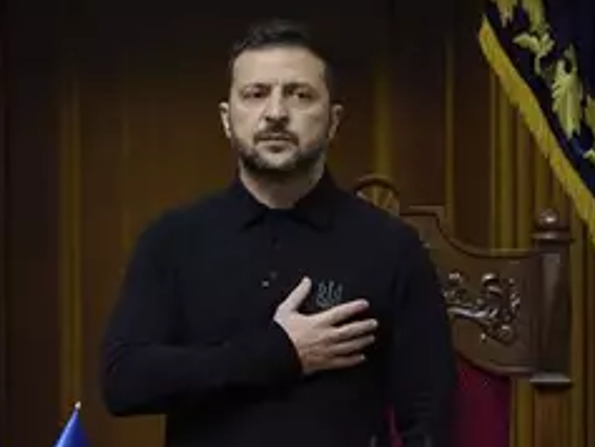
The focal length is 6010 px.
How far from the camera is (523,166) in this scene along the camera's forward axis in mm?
12452

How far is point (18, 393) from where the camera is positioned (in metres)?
13.4

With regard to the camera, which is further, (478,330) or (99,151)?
(99,151)

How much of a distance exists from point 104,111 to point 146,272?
419 cm

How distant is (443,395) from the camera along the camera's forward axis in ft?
30.2

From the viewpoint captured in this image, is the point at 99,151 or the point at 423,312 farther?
the point at 99,151

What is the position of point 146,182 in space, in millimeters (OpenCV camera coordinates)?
(-337, -93, 13467)

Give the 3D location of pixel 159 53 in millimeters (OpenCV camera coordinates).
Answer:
(-309, -379, 13472)

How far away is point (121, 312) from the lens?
9.30 metres

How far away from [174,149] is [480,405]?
3.12 m

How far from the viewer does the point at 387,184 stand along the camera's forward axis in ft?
35.6

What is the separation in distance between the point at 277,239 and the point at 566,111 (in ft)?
7.36

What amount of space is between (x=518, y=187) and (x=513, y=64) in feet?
2.84

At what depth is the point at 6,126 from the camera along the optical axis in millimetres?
13416

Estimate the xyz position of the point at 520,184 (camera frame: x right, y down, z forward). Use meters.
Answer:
(0.46, -0.08, 12.45)

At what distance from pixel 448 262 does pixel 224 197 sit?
106cm

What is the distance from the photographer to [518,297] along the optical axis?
10376mm

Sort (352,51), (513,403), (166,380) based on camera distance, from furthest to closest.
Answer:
(352,51) > (513,403) > (166,380)

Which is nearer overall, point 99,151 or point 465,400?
point 465,400

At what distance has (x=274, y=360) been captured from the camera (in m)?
8.97

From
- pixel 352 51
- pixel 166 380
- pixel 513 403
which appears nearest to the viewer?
pixel 166 380

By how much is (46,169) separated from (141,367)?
442 cm

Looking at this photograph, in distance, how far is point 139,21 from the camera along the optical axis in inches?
531
